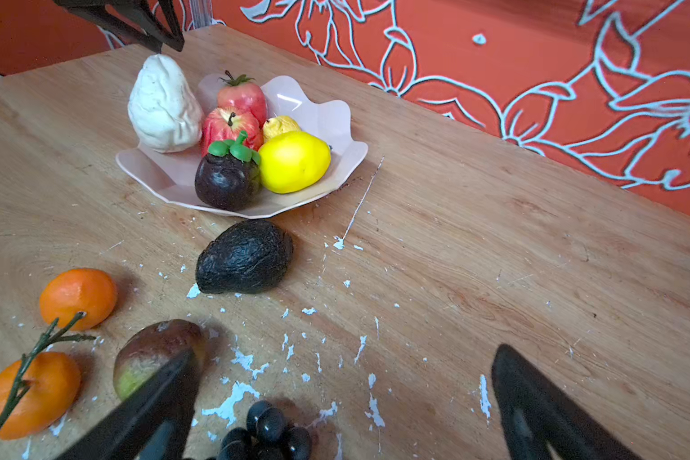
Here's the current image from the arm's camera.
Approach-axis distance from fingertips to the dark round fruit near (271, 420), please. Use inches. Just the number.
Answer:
1.6
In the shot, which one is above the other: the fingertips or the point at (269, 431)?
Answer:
The fingertips.
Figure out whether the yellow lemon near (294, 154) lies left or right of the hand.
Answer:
left
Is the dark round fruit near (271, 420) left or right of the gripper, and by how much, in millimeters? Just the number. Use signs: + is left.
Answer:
46
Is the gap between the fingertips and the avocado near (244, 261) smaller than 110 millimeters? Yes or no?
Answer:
No.
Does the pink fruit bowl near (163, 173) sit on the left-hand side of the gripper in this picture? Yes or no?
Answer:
Yes.
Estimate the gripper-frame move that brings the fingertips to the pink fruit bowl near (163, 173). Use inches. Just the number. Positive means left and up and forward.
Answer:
(7.6, -1.5, 8.8)
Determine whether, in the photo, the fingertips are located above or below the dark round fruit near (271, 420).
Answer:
Above.
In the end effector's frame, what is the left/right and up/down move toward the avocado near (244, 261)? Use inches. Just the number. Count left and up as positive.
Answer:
(3.3, -2.7)
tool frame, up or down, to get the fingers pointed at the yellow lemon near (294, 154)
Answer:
down
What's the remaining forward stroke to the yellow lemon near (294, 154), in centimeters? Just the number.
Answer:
23.6
